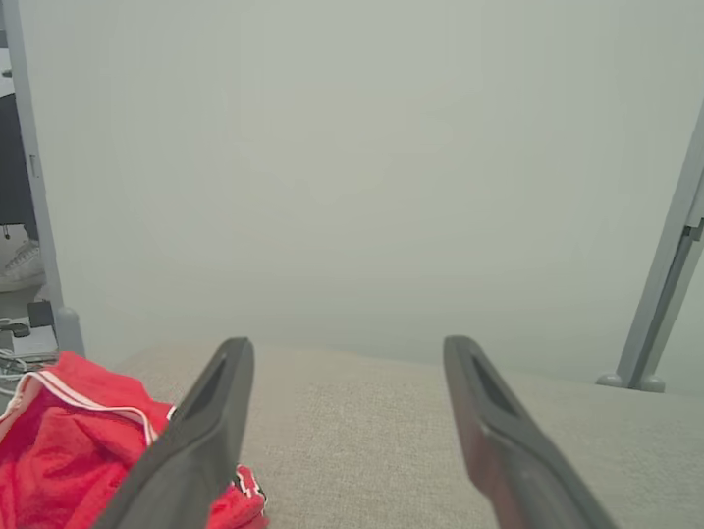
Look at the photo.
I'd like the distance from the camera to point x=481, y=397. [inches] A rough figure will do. 3
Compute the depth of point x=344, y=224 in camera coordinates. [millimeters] 762
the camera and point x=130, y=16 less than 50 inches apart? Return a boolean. True
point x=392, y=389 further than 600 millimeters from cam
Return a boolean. False
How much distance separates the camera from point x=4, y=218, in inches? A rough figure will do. 57
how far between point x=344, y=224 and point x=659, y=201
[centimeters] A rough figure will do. 46
